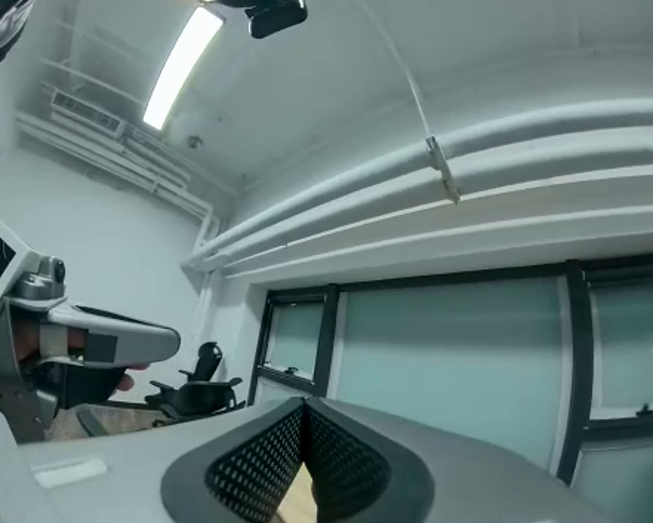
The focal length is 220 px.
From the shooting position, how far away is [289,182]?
228.1cm

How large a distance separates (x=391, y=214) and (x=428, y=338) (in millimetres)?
814

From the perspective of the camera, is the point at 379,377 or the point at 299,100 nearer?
the point at 379,377

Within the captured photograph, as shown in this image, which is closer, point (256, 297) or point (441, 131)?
point (441, 131)

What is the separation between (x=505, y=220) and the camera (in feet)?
3.30

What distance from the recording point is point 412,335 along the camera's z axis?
1.40 m

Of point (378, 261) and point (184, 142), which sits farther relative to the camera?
point (184, 142)

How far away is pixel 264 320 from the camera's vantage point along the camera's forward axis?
88.90 inches

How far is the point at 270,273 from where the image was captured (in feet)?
6.82

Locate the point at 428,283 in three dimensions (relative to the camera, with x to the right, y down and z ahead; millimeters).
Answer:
(679, 136, 1422)

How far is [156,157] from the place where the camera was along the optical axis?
2.15 m

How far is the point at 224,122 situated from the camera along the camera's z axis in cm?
203.8

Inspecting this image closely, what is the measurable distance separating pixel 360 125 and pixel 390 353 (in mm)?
1907

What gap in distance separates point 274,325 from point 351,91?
7.598 ft

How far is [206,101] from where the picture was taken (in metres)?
1.81

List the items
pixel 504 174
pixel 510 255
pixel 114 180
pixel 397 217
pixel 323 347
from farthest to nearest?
pixel 114 180 > pixel 323 347 > pixel 397 217 > pixel 510 255 > pixel 504 174

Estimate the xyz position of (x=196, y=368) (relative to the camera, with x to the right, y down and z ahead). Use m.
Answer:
(-1.191, 0.956, 1.700)

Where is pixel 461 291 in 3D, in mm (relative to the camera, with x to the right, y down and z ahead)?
(861, 171, 1313)

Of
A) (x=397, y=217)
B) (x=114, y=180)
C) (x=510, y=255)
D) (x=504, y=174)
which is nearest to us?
(x=504, y=174)

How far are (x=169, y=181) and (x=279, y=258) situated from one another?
1775 millimetres

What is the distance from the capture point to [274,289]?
2.30 meters

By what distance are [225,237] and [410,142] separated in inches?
63.05

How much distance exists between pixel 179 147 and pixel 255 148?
1001mm
